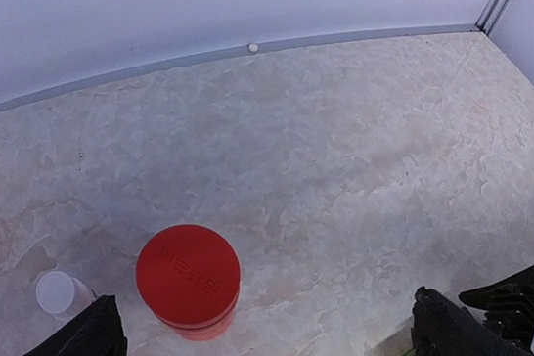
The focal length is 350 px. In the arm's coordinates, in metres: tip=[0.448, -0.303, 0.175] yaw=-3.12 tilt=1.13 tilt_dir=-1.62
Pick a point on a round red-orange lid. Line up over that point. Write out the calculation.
Round red-orange lid: pixel (187, 266)
Going straight down, the gripper lands at: (234, 353)
Error right in the image ≈ -0.030 m
Error up in the image ≈ 0.033 m
Image right, in the arm's axes = (cos(yaw), sin(yaw)) = (cos(-3.12), sin(-3.12)) = (-1.000, -0.022)
Image up, in the arm's axes = (-sin(yaw), cos(yaw)) = (0.022, -1.000)
Move = error right * image right + error up * image up = -0.030 * (-1.000, -0.022) + 0.033 * (0.022, -1.000) = (0.031, -0.032) m
Goal = tip + move = (0.448, -0.303) + (0.031, -0.032) = (0.479, -0.335) m
Distance to move = sqrt(0.031^2 + (-0.032)^2) = 0.045 m
Lined up before moving (within 0.02 m)? 0.045 >= 0.02, so no
